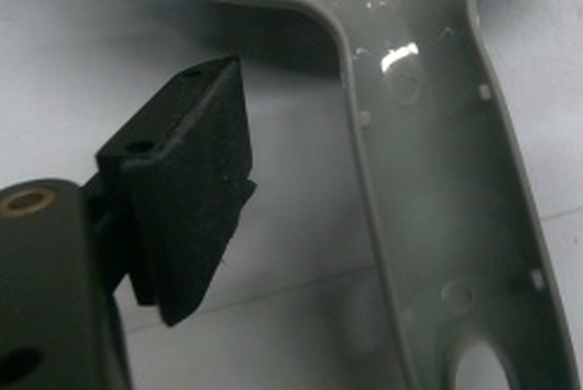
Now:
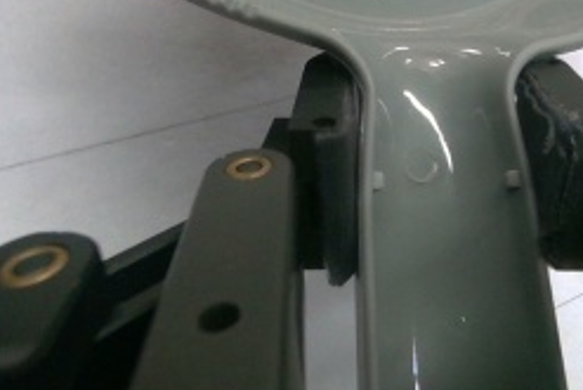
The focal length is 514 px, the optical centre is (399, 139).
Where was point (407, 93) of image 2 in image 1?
moved
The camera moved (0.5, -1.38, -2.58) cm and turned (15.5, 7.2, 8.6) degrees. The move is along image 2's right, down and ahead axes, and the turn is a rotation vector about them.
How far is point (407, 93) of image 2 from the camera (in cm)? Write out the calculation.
In image 1: it moved, so can't triangulate
Depth ≈ 9.9 cm
